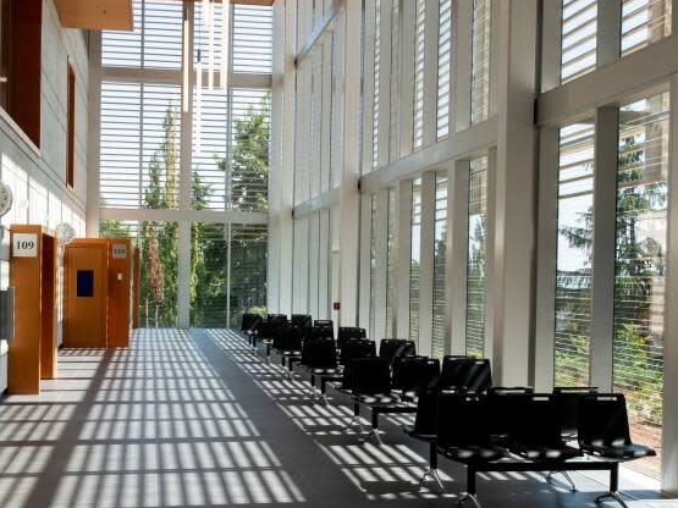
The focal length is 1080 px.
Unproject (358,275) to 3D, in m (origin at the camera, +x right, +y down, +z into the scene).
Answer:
(0.35, 0.39, 19.39)

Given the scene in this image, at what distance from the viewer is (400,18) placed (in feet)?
54.5

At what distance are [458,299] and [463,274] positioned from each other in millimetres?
330

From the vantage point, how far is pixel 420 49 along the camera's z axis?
15.7 meters

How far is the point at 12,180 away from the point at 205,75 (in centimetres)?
1806

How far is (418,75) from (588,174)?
637 cm

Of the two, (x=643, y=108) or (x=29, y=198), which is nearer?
(x=643, y=108)

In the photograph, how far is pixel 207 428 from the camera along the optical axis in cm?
1109

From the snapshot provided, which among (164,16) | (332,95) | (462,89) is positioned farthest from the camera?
(164,16)

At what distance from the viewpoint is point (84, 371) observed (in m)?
17.7

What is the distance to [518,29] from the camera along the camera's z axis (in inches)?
417

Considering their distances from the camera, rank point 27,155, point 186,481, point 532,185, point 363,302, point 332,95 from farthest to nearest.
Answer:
point 332,95 > point 363,302 > point 27,155 > point 532,185 > point 186,481

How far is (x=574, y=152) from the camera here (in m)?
10.0

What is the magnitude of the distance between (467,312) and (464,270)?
530 mm

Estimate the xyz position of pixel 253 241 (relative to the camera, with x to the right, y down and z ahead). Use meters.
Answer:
(-2.60, -0.38, 32.73)

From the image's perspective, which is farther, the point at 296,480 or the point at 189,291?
the point at 189,291

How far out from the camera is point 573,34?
10.1 meters

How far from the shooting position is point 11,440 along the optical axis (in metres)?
10.1

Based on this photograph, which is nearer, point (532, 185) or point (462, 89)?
point (532, 185)

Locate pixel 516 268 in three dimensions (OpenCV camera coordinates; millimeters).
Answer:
(1746, 142, 10607)

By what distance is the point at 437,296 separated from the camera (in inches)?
555

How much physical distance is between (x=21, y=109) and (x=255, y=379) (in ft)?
18.0

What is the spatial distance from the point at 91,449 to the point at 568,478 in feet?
13.7
